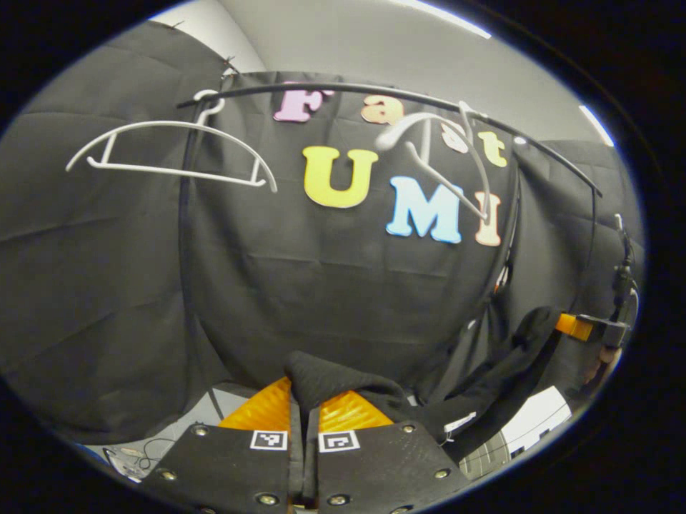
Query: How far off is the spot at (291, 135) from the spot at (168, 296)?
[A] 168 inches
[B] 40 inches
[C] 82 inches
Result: B
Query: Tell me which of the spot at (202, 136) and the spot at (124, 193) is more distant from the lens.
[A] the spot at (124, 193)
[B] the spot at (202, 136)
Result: B
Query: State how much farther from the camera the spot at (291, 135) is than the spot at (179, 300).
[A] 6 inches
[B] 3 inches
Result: A
